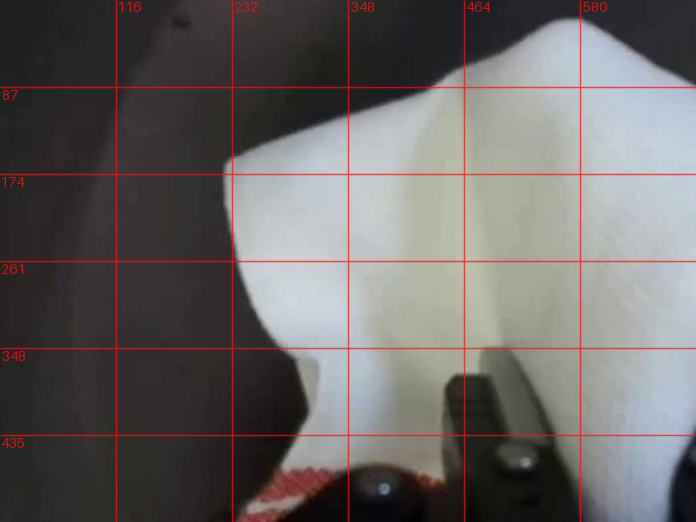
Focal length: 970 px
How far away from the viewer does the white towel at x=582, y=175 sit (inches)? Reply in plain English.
About 5.3 in.
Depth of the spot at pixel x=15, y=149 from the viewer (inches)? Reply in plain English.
7.3 in or so.
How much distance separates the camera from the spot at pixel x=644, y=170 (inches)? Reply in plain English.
Maybe 5.2 in.
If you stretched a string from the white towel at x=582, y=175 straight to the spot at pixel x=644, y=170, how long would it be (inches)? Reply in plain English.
About 0.3 in, straight-line.
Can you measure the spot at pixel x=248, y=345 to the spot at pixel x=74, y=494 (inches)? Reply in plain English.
Somewhere around 1.9 in.
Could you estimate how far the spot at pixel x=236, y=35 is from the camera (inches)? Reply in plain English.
About 7.3 in from the camera.
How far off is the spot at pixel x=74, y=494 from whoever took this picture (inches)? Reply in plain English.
Maybe 7.9 in.
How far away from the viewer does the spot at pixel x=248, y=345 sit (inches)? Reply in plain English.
Looks like 7.7 in.
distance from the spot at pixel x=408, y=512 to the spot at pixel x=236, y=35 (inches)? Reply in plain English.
roughly 4.2 in
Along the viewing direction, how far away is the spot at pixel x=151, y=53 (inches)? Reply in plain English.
That's 7.3 in.
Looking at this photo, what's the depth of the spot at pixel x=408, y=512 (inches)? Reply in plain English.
It's 4.5 in away.
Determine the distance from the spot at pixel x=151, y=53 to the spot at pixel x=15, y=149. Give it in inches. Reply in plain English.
Close to 1.2 in.
